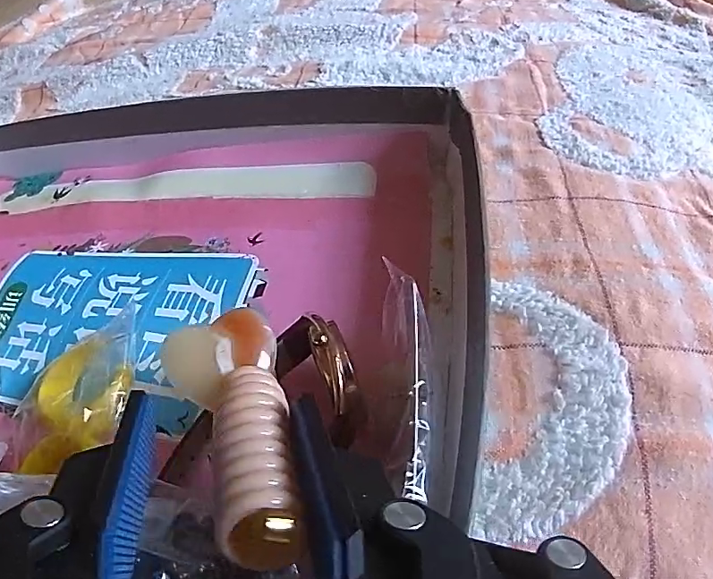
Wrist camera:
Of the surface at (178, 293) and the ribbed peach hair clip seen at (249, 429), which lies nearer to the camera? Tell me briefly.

The ribbed peach hair clip seen at (249, 429), it seems.

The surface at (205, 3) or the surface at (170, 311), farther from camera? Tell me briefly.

The surface at (205, 3) is farther.

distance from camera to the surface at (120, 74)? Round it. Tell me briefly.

Its depth is about 39 cm.

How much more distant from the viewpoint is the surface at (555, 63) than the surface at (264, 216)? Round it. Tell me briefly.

Roughly 10 cm.

